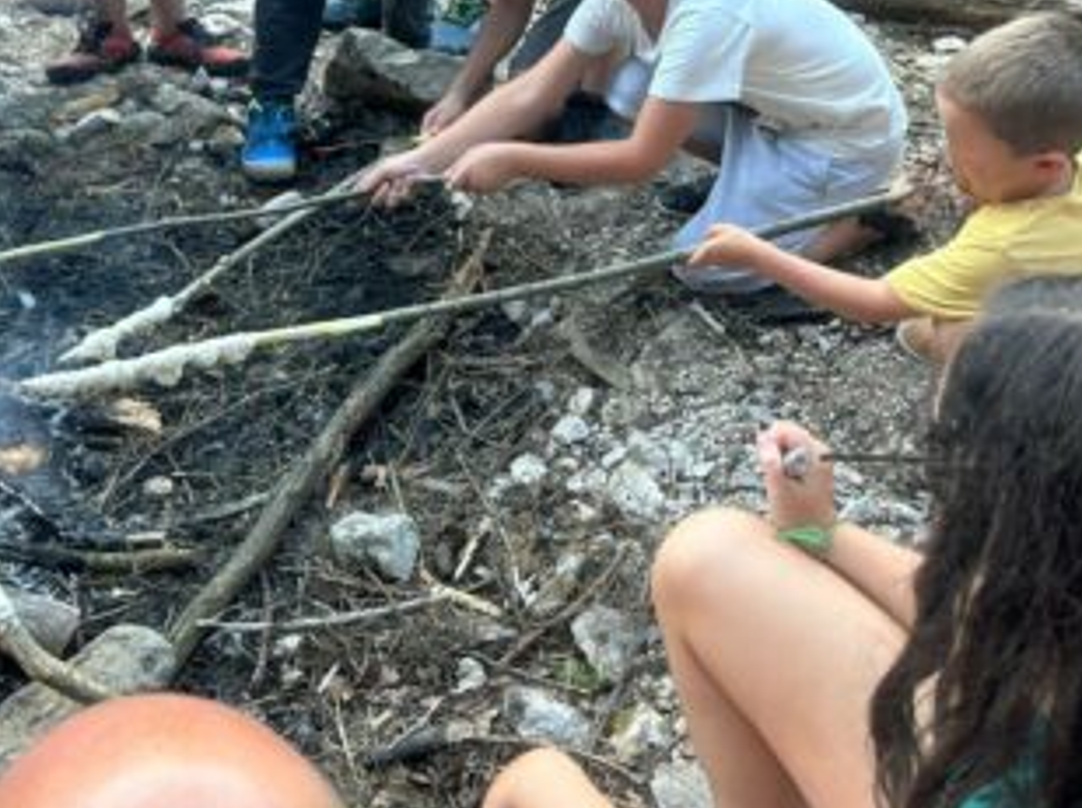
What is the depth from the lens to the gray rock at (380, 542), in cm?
306.6
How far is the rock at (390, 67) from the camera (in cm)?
446.1
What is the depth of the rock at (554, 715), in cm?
272.3
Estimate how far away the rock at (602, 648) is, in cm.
286.7
